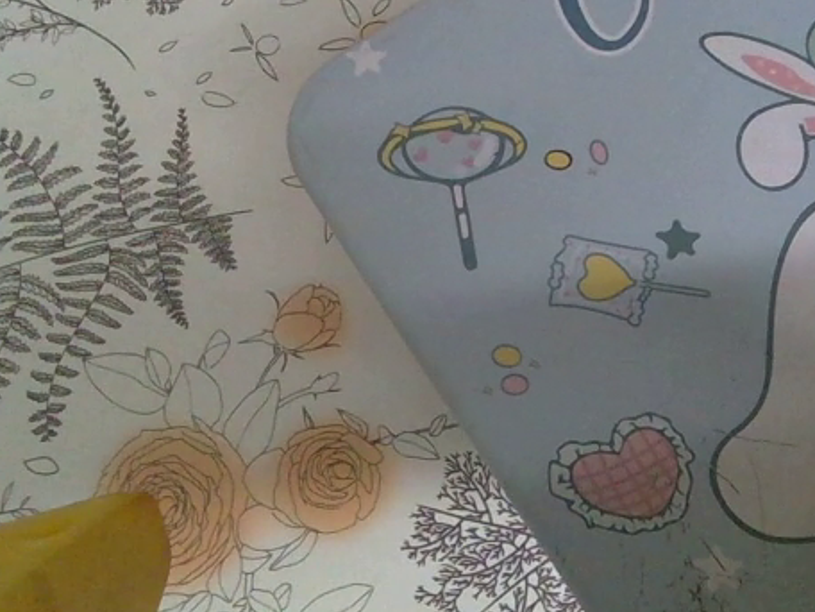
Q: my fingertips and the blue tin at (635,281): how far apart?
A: 38 millimeters
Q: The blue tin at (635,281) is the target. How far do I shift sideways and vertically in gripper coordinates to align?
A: 18 millimeters to the right, 25 millimeters up
